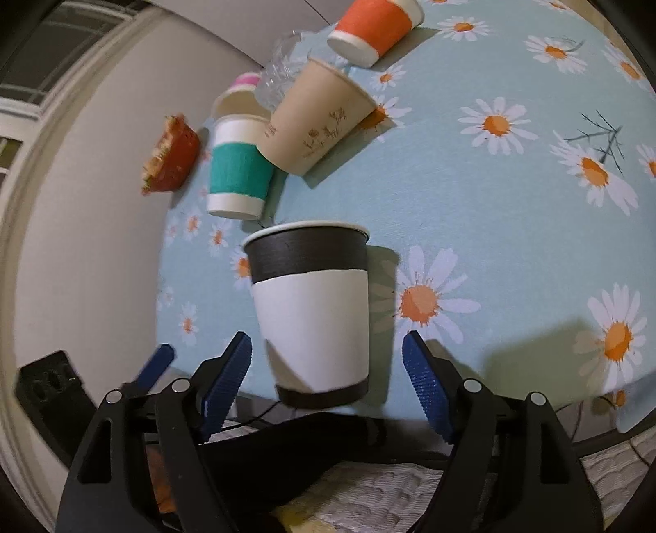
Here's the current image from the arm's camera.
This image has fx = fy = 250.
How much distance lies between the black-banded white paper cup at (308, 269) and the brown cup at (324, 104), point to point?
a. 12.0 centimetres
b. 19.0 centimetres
a
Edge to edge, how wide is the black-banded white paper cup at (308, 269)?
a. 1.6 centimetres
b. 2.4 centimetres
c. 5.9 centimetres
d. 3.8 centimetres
c
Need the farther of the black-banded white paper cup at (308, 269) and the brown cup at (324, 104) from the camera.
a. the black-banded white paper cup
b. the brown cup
b
